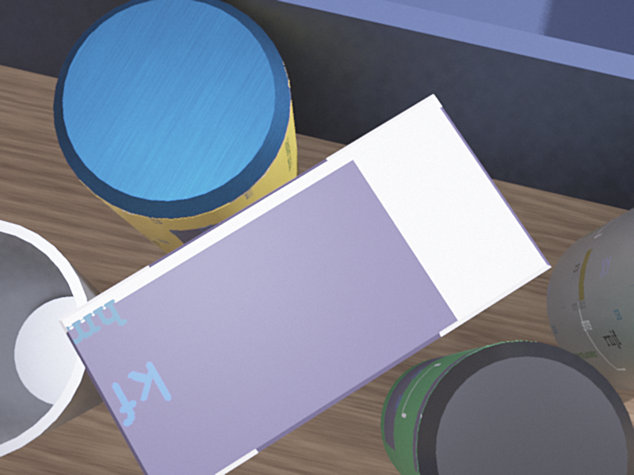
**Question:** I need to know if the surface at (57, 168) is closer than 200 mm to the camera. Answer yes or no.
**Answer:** No

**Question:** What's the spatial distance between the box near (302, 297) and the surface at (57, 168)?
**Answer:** Approximately 223 mm.

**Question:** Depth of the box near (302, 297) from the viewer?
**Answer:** Its depth is about 148 mm.

